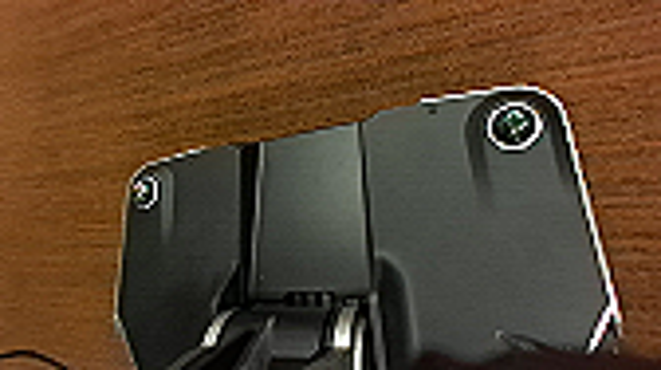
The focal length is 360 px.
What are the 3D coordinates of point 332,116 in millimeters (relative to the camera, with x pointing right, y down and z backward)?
(6, -143, -742)

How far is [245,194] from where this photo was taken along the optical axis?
20.59 inches

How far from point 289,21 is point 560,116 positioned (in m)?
0.58

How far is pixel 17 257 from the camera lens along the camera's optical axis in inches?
41.19

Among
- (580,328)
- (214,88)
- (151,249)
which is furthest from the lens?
(214,88)

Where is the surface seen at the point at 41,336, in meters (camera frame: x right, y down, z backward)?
(-0.798, 0.421, -0.982)

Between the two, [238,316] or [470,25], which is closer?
[238,316]

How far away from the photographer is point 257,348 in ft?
0.44

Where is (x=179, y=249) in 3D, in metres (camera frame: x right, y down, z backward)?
(-0.226, 0.098, -0.534)

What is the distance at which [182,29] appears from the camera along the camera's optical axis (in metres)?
0.85

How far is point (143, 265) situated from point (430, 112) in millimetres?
480

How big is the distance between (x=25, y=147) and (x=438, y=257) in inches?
49.73

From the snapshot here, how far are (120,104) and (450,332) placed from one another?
96.6 centimetres

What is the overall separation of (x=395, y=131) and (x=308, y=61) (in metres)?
0.41

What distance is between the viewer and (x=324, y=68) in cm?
76.1

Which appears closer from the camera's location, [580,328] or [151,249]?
[580,328]

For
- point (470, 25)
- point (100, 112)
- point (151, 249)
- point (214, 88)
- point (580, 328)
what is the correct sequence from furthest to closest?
point (100, 112), point (214, 88), point (470, 25), point (151, 249), point (580, 328)

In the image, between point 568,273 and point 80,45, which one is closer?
point 568,273

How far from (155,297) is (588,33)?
0.80 m

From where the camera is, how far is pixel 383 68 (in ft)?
2.35

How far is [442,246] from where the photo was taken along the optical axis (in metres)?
0.40

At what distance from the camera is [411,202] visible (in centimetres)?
42.2

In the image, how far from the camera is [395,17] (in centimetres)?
66.4
